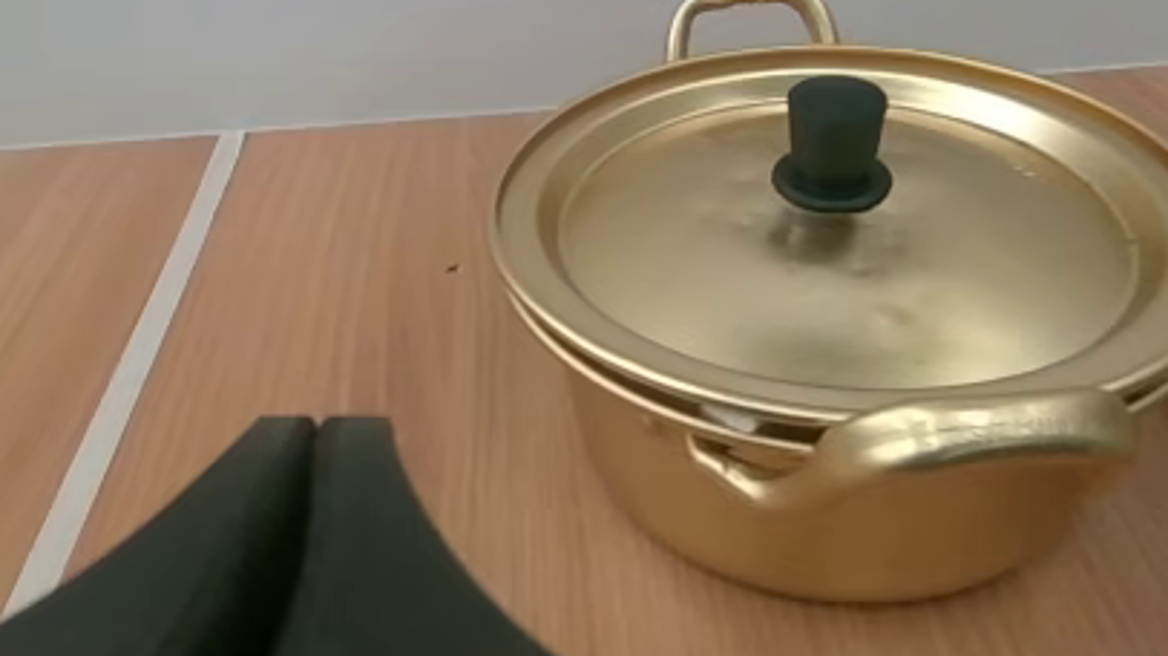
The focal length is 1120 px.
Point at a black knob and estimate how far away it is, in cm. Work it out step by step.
Position in the image: (832, 171)
Edge pixels: (832, 76), (832, 211)
Span in pixels = 211 - 76 = 135 px
Physical span ~ 3.2 cm
Distance from the camera = focal length * physical span / span in pixels = 1120 * 3.2 / 135 = 26.5 cm
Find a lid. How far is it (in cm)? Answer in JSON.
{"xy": [703, 228], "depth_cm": 27.0}
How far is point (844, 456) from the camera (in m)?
0.196
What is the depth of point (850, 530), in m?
0.232
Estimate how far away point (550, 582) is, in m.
0.276
